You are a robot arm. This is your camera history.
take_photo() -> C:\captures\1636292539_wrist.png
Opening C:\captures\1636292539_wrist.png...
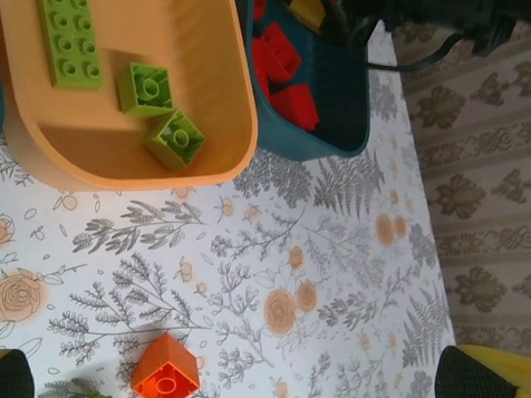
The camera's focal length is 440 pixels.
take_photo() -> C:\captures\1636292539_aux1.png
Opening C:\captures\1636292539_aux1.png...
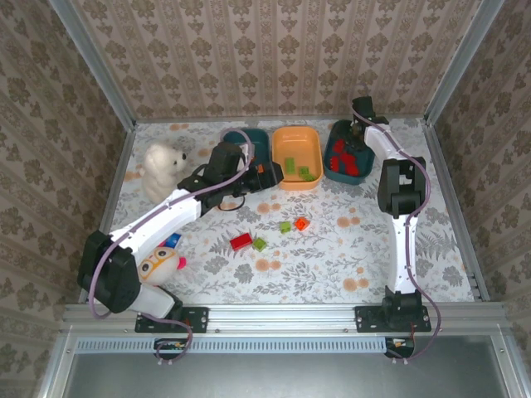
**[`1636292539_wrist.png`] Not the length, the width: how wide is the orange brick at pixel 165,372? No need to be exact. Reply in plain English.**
Around 42 mm across.

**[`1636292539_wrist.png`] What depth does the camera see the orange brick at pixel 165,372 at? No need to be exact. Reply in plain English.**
That's 277 mm.

